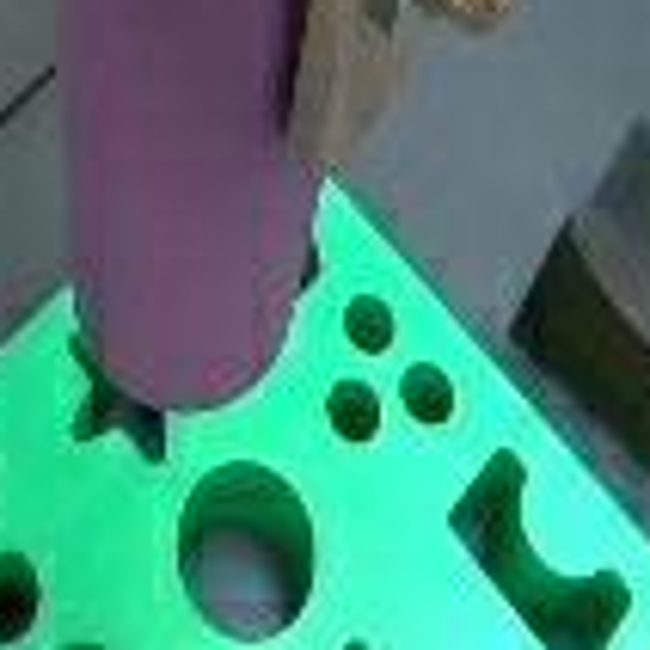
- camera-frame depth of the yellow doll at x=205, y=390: Not in view.
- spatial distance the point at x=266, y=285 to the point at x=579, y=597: 11.2 in.
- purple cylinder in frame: Yes.
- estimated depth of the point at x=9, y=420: 14.9 in.
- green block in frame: Yes.
